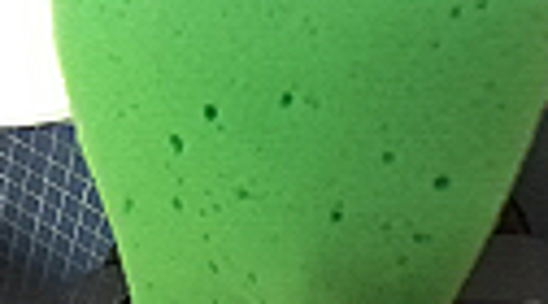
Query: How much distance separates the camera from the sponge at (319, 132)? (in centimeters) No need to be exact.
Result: 8 cm from the camera.
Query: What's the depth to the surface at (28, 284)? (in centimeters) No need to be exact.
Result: Around 92 cm.
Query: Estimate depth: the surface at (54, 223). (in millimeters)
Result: Roughly 842 mm.
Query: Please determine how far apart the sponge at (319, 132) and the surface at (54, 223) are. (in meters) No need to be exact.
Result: Estimated: 0.92 m.
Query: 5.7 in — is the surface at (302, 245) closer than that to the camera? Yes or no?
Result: yes
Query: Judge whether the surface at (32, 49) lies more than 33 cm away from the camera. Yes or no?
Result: no
